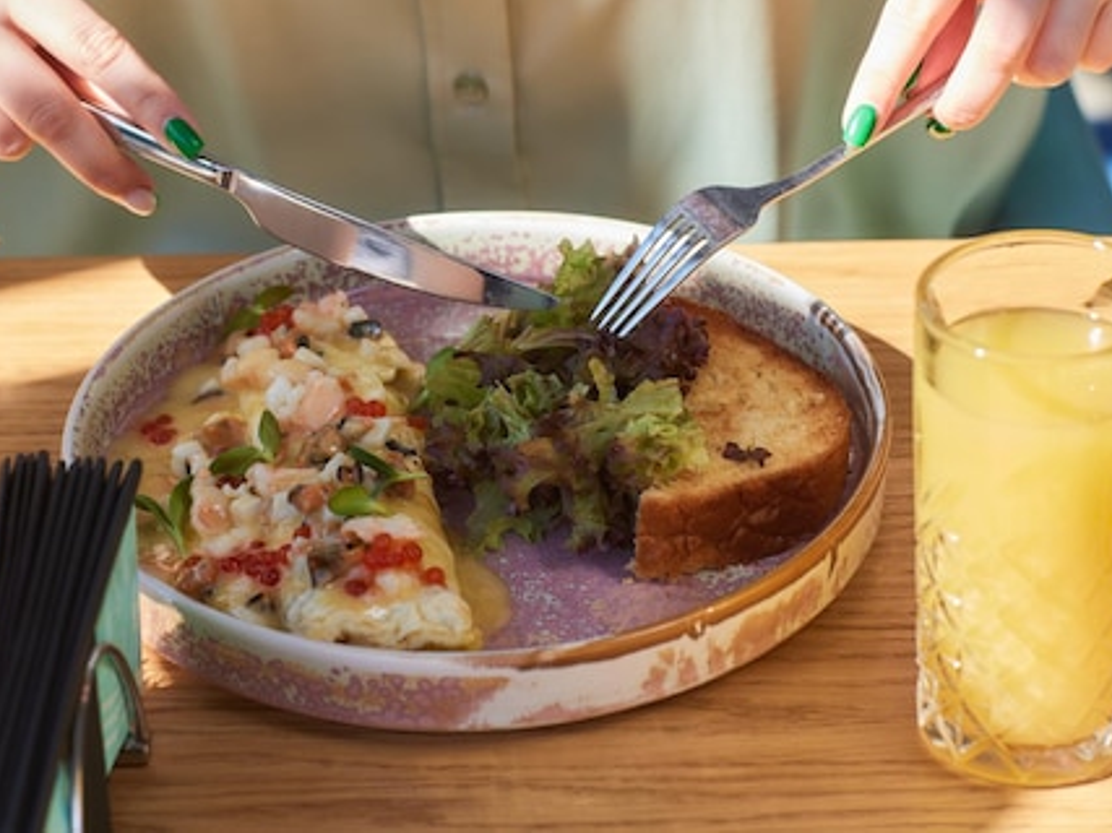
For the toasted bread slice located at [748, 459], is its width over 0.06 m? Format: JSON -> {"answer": true}
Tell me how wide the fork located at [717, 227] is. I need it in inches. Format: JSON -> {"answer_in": 0.8}
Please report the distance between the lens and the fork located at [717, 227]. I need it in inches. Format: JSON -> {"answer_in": 42.4}
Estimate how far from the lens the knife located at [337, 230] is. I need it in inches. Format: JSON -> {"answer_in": 42.2}
